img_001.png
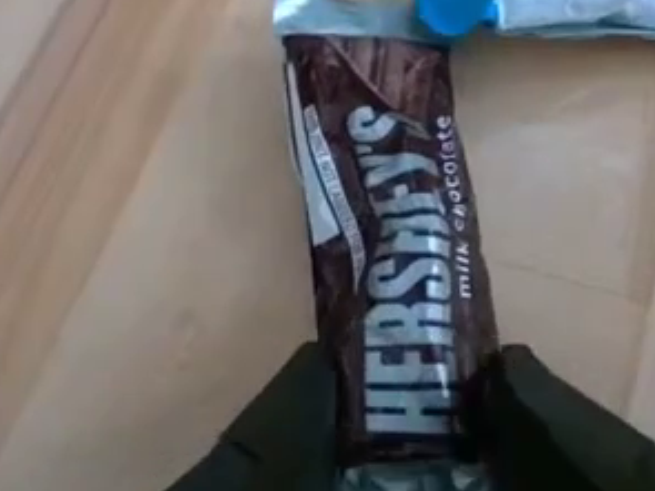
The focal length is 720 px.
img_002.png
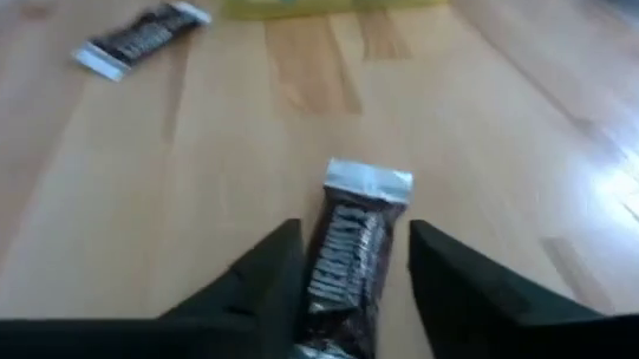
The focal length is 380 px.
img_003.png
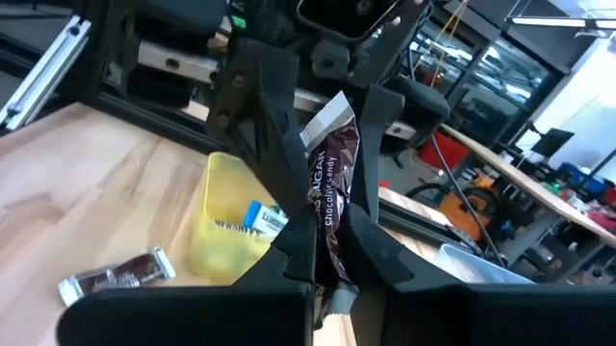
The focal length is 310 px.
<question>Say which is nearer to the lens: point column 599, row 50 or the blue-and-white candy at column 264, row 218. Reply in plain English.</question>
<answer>Between the blue-and-white candy at column 264, row 218 and point column 599, row 50, the nearer to the camera turns out to be the blue-and-white candy at column 264, row 218.</answer>
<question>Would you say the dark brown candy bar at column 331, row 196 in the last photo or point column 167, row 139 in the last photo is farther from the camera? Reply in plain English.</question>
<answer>Comparing how far the dark brown candy bar at column 331, row 196 in the last photo and point column 167, row 139 in the last photo are from the camera, the farther is point column 167, row 139 in the last photo.</answer>
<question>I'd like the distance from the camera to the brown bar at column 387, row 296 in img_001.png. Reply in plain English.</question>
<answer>In camera coordinates, the brown bar at column 387, row 296 in img_001.png has a depth of 9.5 cm.</answer>
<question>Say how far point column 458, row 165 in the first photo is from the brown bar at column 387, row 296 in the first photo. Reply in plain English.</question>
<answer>The actual distance between point column 458, row 165 in the first photo and the brown bar at column 387, row 296 in the first photo is close to 2.2 cm.</answer>
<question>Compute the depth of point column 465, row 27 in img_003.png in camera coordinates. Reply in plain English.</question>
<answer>Looking through the camera, point column 465, row 27 in img_003.png is about 361.4 cm away.</answer>
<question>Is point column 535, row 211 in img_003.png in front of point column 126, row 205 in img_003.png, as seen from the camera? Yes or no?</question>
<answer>No</answer>
